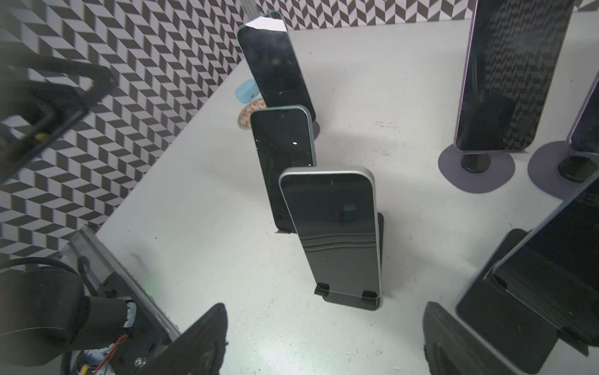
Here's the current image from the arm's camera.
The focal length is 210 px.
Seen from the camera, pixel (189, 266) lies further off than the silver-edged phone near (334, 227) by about 18 cm.
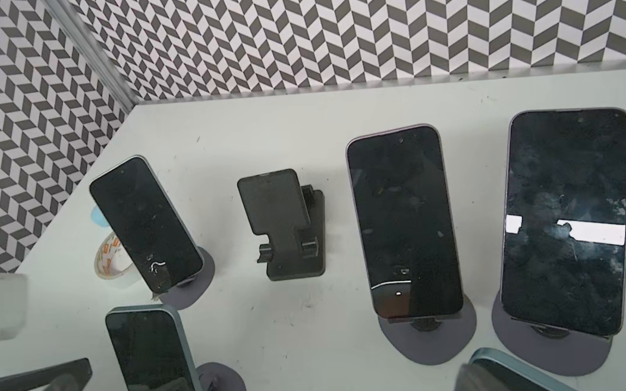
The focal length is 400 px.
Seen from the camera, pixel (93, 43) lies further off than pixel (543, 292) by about 42 cm.
